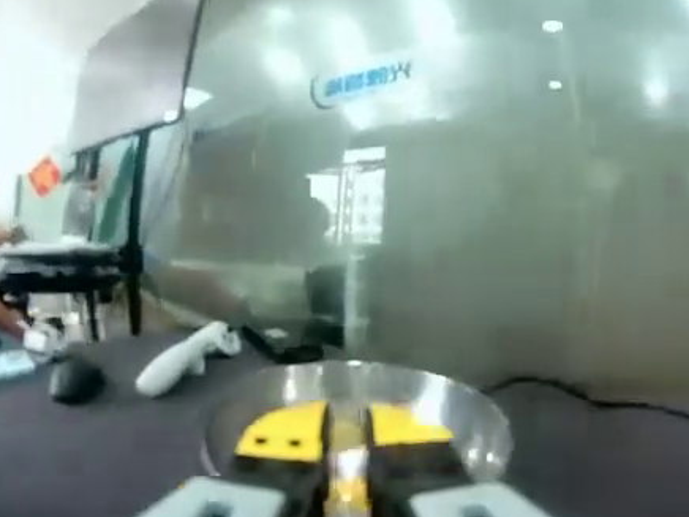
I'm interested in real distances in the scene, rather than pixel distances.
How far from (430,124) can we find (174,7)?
617 millimetres

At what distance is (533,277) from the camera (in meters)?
0.44

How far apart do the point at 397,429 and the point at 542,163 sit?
48.0 cm

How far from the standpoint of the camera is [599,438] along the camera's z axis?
0.796 ft

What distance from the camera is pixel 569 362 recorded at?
40.5 centimetres

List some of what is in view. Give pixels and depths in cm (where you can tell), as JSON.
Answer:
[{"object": "steel bowl", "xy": [462, 415], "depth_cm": 22.5}, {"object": "candy", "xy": [346, 498]}]

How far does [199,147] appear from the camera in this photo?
942 mm

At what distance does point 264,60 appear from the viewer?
76.4cm

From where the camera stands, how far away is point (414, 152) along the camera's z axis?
0.55 meters

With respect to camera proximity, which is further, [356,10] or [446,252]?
[356,10]

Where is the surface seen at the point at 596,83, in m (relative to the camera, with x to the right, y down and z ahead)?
(0.389, -0.268, 0.347)

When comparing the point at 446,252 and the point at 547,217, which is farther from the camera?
the point at 446,252

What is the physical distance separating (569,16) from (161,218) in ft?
4.34

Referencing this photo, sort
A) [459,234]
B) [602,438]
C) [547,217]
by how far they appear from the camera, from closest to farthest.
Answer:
[602,438] < [547,217] < [459,234]

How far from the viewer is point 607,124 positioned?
34.7cm

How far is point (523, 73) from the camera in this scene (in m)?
0.42

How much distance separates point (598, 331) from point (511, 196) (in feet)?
0.82

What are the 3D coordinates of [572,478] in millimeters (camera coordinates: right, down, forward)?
(205, 201, 197)
